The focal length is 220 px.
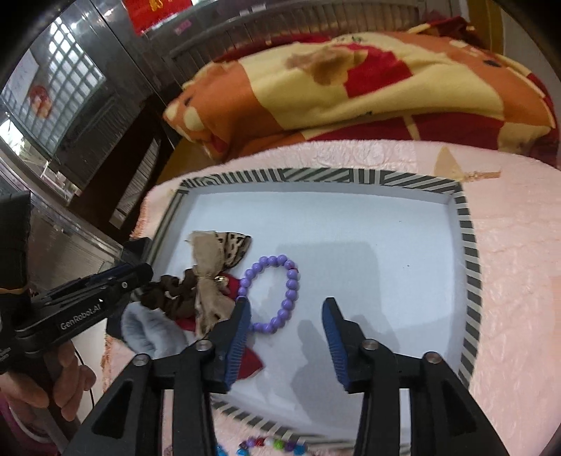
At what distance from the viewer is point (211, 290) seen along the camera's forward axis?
0.172 metres

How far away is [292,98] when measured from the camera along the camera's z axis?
7.51 inches

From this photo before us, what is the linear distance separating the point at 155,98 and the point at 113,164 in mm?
264

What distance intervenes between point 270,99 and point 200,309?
218 millimetres

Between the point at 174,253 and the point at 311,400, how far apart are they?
0.753 feet

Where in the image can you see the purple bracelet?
[276,291]

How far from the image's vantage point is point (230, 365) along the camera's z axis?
0.224 feet

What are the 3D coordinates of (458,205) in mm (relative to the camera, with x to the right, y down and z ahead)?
(160, -39, 146)

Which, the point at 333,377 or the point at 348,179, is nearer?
the point at 333,377

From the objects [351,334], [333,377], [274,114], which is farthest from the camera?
[274,114]

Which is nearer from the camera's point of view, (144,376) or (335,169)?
(144,376)

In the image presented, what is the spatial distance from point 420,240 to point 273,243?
0.469 feet

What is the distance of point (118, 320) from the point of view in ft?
0.783

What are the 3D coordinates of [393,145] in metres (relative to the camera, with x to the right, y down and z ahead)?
(0.121, -0.113, 0.195)

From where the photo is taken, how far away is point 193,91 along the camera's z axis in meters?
0.237

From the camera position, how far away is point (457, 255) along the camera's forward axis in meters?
0.146

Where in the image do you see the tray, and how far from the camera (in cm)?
(466, 245), 13.1 cm

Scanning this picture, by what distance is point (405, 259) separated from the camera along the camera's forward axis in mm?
168

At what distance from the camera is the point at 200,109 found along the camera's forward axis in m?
0.209
